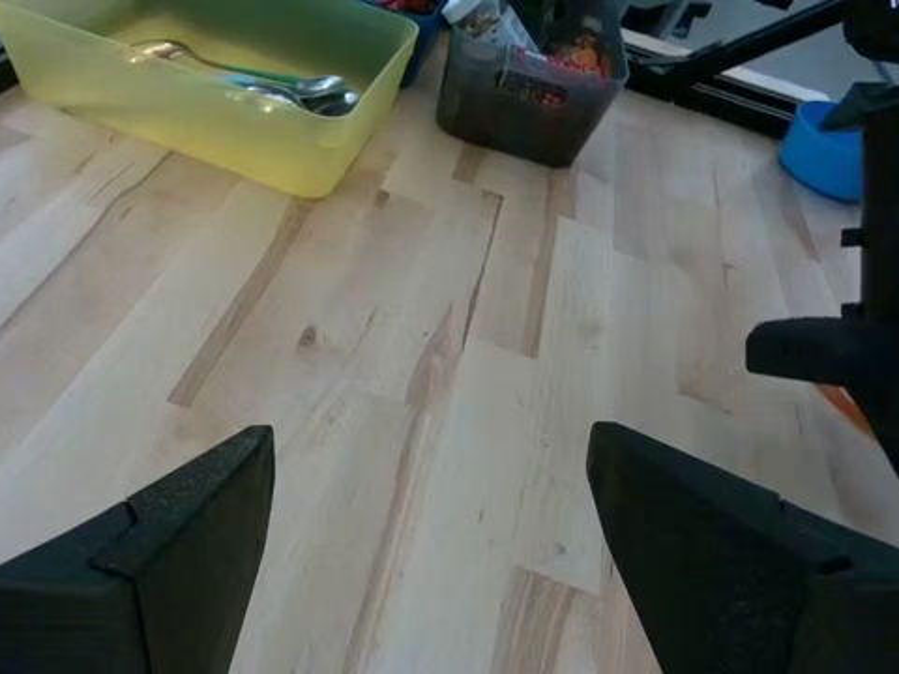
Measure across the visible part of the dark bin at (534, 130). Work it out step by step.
True size ~ 13.2 cm
Edge pixels: (448, 57), (619, 91)
Size in the image = sqrt((619 - 448)**2 + (91 - 57)**2) = 174 px
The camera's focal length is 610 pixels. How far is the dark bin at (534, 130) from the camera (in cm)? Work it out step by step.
Depth = focal length * true size / size in the image = 610 * 13.2 / 174 = 46.3 cm
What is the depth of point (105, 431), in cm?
27.4
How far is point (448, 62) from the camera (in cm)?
47.8
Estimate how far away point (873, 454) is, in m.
0.359
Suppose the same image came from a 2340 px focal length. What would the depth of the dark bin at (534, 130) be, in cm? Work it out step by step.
Depth = focal length * true size / size in the image = 2340 * 13.2 / 174 = 177.5 cm
